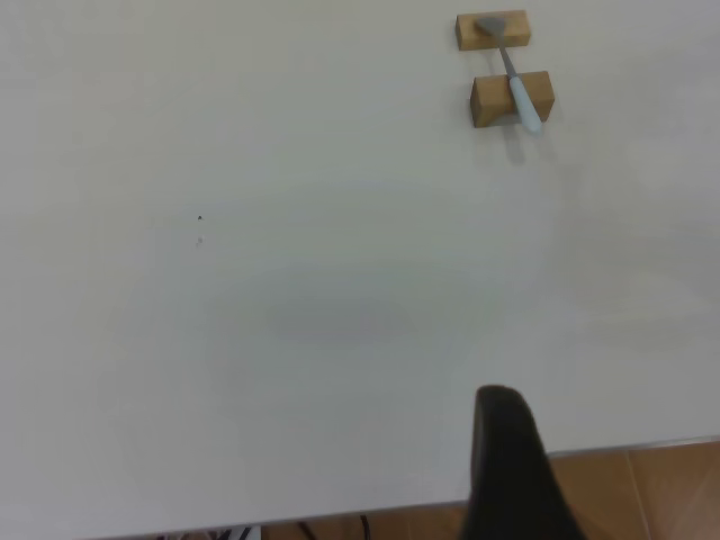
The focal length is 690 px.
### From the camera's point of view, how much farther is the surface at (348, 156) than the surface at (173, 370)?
7.4 centimetres

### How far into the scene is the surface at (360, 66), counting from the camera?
57.1 centimetres

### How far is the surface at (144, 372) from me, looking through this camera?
45.7 centimetres

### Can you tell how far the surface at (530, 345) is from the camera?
46.0 centimetres

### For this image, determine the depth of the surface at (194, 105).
55.6 centimetres

